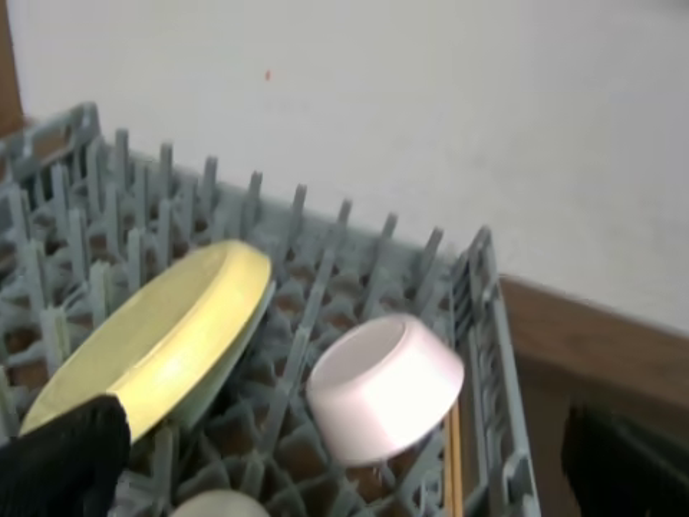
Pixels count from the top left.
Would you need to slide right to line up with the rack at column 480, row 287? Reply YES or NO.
YES

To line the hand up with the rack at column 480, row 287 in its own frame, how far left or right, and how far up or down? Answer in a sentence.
It's 142 millimeters to the right and 161 millimeters down in the gripper's frame.

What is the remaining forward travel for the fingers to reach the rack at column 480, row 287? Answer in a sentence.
Measured along the approach axis, the fingertips are short of the rack at column 480, row 287 by 340 millimeters.

